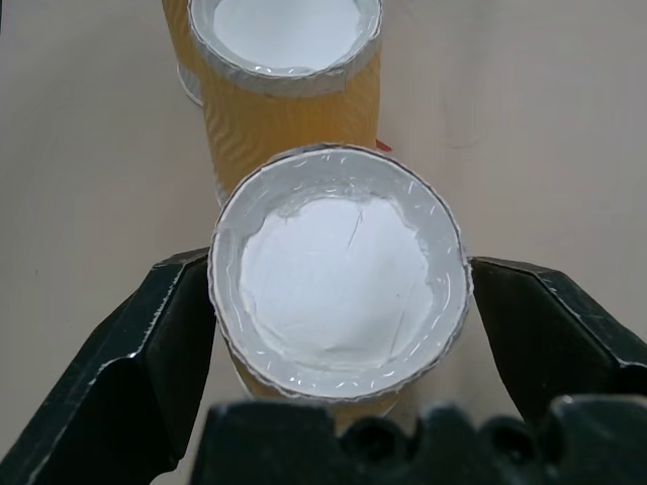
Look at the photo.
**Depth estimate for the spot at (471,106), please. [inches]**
Depth: 8.0 inches.

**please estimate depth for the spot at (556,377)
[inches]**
2.7 inches or so.

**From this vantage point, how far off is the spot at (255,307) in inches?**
Estimated at 3.0 inches.

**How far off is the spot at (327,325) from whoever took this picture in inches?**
The depth is 2.9 inches.

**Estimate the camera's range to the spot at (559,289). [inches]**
I'd estimate 2.8 inches.

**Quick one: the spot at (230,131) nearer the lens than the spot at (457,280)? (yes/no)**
No.

